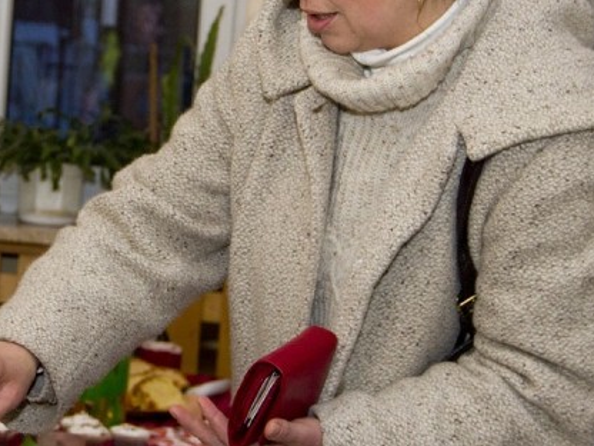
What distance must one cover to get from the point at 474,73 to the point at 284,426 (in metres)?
0.40

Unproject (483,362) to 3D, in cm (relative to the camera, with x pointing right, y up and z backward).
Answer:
(17, -13, -132)

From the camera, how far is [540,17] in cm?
140

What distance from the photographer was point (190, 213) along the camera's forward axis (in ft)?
5.15

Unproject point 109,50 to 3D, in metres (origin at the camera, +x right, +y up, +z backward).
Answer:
(-0.54, 0.49, -3.95)

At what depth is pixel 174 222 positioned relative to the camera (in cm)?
156

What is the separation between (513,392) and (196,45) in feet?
9.07

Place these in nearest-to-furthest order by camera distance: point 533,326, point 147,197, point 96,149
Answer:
1. point 533,326
2. point 147,197
3. point 96,149

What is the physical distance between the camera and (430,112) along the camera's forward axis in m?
1.41

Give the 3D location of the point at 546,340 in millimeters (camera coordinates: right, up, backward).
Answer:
(226, -107, -1285)

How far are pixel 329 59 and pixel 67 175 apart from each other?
2.34 metres

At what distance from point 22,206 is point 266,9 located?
230 centimetres

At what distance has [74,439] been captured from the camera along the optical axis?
2263 mm

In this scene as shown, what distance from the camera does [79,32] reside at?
3984 mm

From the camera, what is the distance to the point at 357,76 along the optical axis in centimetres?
145

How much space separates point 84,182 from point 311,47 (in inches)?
95.7

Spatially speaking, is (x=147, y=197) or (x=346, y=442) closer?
(x=346, y=442)

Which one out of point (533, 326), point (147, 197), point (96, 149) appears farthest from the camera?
point (96, 149)

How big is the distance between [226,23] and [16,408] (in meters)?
2.62

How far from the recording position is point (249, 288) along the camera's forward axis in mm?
1482

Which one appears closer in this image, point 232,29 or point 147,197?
point 147,197

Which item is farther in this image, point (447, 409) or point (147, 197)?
point (147, 197)

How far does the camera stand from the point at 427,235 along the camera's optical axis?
138cm
